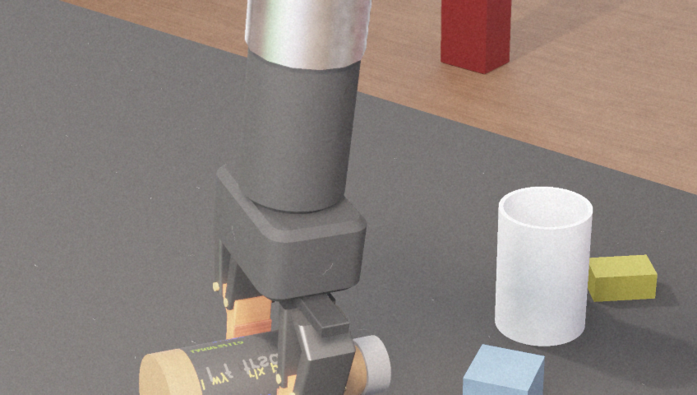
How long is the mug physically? 4 inches.
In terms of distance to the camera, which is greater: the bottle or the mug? The mug.
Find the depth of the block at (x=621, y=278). 41 inches.
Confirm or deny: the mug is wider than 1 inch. Yes.
